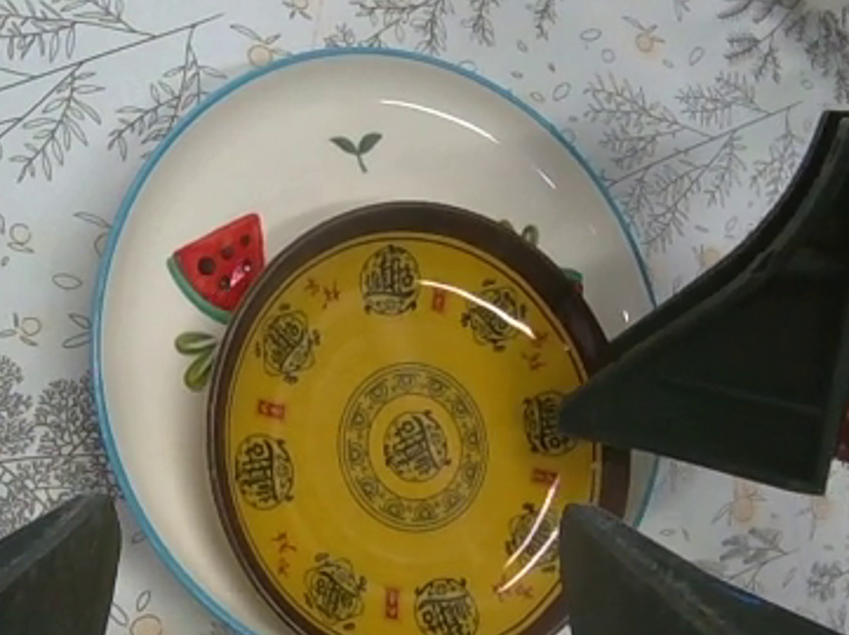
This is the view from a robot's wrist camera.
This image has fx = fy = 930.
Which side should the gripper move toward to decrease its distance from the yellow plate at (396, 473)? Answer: right
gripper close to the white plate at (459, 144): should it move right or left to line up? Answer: right
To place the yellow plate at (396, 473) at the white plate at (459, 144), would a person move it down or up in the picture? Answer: up
